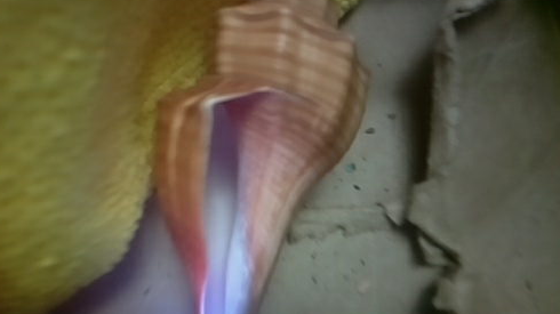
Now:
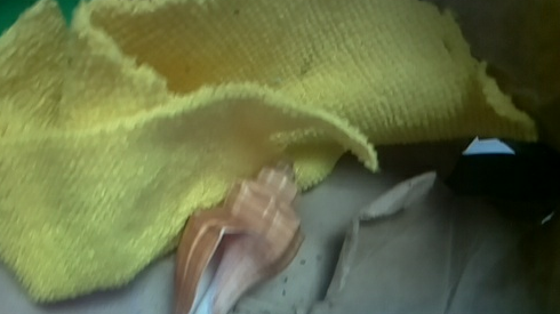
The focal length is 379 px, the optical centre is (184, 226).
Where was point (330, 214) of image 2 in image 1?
[389, 44]
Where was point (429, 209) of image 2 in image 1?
out of view
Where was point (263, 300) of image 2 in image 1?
[329, 209]
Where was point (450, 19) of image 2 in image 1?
out of view
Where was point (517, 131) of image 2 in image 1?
out of view
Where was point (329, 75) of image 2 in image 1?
out of view
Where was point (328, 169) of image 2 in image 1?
out of view
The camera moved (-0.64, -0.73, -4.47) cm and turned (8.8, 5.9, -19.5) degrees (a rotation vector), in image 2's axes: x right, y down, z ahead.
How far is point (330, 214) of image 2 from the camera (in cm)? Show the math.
Same point in image 1: (389, 44)
Lens distortion: too large to triangulate
Estimated depth ≈ 13.4 cm
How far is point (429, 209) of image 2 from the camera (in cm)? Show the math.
Same point in image 1: out of view, so can't triangulate
Estimated depth ≈ 13.8 cm
